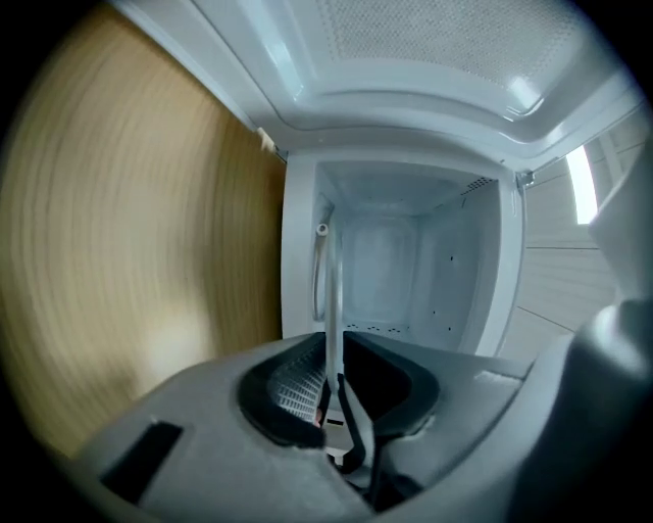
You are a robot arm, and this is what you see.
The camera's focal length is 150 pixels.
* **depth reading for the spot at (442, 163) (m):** 0.096
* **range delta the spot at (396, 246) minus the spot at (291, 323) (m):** 0.205
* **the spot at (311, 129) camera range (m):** 0.083
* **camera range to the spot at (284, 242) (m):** 0.130
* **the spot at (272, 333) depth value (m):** 0.157
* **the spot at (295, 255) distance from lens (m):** 0.130
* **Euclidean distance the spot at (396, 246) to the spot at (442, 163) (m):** 0.259
